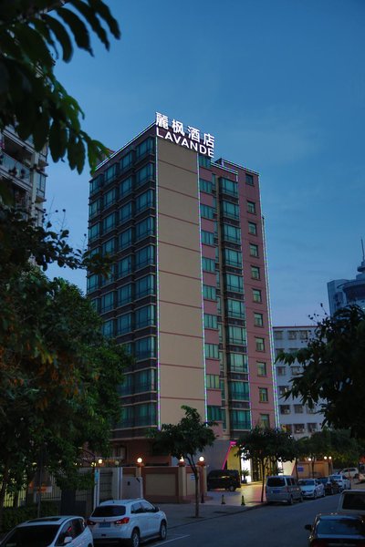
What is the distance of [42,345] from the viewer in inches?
327

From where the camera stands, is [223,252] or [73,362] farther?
[223,252]

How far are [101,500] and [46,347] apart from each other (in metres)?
22.4

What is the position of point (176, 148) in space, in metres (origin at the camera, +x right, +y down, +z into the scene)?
(-0.66, -13.99, 63.75)

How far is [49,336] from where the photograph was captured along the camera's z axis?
32.2 feet

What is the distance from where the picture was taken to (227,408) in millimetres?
63562

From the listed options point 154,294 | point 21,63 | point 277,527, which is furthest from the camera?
point 154,294

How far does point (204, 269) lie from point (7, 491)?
151 feet

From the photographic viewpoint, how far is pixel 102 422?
25.0m

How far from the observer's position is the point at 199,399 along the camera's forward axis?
57.2 m

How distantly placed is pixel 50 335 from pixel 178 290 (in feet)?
161

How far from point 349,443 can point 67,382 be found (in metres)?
69.2

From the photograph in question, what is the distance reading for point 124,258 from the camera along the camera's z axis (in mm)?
62062

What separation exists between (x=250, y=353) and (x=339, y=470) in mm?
25999

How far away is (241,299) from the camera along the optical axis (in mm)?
68250

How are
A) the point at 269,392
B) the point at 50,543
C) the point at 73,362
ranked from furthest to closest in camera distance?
1. the point at 269,392
2. the point at 50,543
3. the point at 73,362

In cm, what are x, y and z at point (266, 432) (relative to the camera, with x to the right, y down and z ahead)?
(605, 1140, 4094)

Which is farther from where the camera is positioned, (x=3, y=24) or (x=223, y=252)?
(x=223, y=252)

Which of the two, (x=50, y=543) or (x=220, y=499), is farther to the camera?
(x=220, y=499)

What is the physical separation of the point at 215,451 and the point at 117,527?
134 ft

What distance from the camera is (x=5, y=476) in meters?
14.4

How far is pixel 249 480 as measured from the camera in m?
64.6

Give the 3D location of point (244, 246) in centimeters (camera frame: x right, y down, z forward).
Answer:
(766, -335, 7106)
